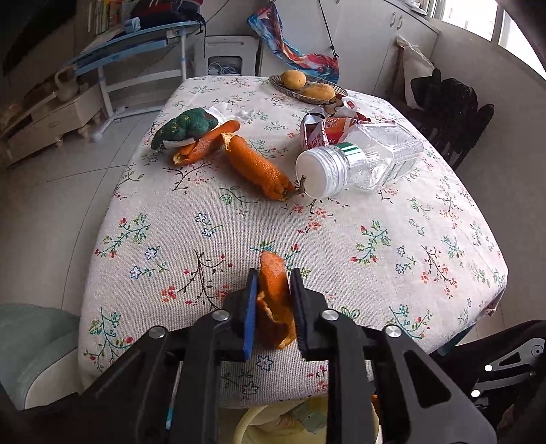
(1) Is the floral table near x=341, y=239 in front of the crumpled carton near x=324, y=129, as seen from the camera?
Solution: yes
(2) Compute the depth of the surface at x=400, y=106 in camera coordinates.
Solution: I'd estimate 104.2 cm.
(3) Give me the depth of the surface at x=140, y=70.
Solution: Maybe 92.9 cm.
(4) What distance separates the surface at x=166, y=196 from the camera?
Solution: Maybe 16.2 cm.
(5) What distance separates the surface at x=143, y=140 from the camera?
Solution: 20.6 cm or so.
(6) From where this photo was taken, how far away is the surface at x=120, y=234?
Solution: Roughly 13.3 cm.
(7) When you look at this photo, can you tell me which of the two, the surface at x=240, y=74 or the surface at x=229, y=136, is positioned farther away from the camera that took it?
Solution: The farther one is the surface at x=240, y=74.
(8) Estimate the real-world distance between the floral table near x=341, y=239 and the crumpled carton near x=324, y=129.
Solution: Close to 10.8 cm.
